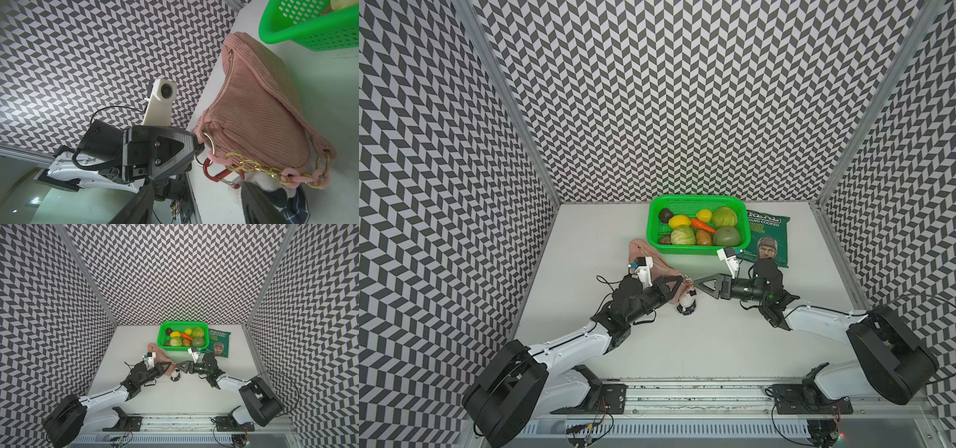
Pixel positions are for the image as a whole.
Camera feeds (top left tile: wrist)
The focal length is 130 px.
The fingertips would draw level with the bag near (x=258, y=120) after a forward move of 2.9in.
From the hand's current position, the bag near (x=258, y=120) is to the right.
